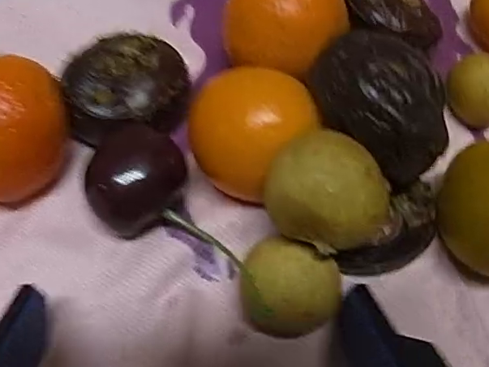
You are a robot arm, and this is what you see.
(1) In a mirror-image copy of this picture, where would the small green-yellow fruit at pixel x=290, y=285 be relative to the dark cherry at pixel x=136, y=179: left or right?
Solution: left
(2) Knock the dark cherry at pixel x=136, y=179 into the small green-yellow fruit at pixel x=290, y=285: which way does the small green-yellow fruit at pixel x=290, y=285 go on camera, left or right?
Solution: right
